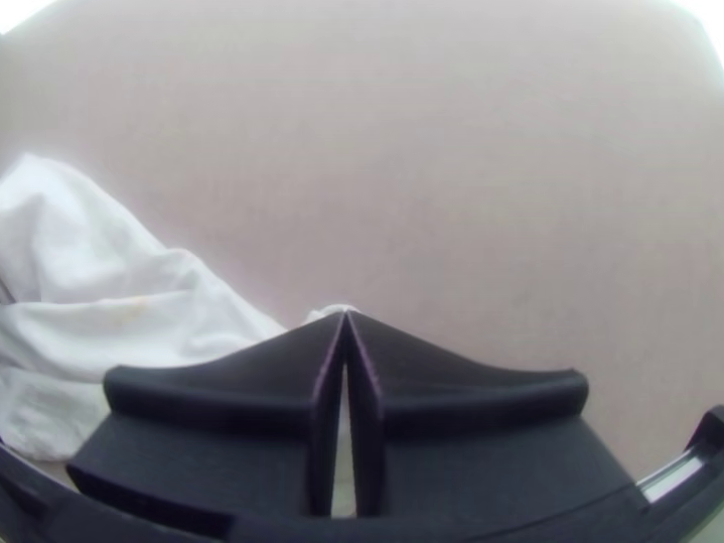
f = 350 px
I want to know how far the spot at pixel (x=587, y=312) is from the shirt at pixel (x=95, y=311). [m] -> 0.286 m
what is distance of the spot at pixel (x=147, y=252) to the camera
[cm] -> 17.4 cm
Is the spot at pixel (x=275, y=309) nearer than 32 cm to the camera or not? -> Yes
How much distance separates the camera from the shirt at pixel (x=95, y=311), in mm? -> 166 mm
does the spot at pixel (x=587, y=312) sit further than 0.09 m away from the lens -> Yes
